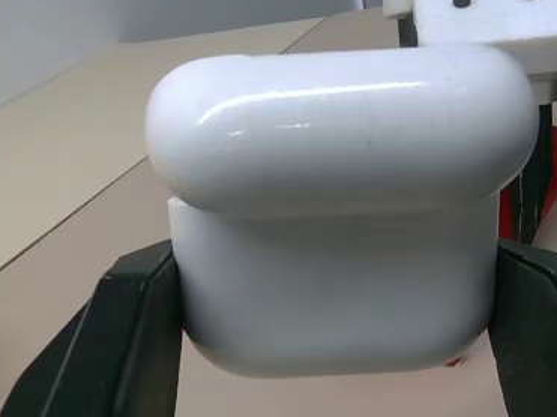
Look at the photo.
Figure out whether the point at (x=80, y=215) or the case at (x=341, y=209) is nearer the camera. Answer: the case at (x=341, y=209)
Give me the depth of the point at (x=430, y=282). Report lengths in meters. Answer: 0.09 meters
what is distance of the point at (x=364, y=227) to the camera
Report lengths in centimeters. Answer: 8 centimeters
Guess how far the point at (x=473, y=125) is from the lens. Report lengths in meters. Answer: 0.07 meters
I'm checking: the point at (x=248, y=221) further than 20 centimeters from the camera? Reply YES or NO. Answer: NO
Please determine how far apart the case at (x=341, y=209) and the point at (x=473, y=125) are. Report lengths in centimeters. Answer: 2 centimeters
